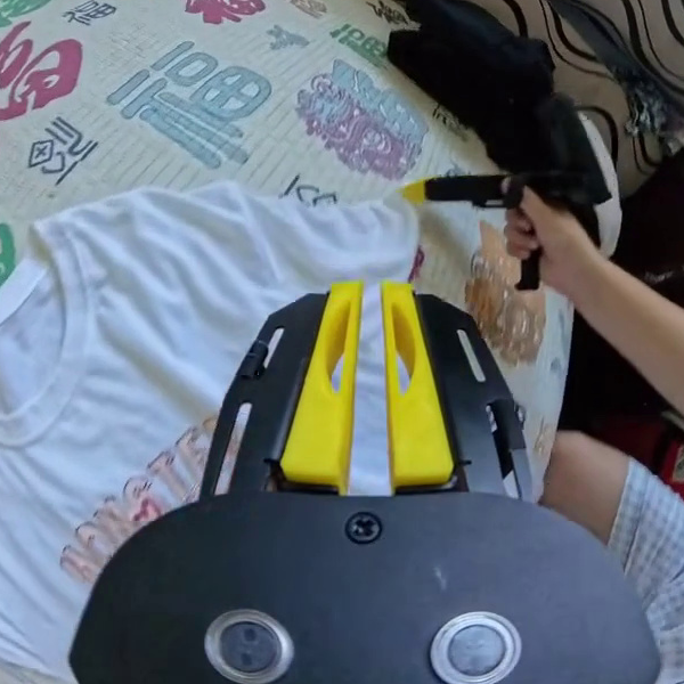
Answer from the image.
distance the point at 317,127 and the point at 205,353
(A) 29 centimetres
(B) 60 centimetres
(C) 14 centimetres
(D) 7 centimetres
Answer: A
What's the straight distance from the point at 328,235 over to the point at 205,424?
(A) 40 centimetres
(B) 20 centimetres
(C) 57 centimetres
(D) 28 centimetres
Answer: B
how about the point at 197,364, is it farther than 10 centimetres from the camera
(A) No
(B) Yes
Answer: B
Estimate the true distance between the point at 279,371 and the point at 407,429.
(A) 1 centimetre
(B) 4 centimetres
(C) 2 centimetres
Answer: B
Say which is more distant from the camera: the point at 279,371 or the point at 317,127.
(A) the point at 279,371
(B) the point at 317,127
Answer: B
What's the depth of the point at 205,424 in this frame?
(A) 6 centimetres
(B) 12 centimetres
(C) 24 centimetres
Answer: C
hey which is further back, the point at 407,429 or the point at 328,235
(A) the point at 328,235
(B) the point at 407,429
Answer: A
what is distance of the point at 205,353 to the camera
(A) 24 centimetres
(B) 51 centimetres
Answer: A
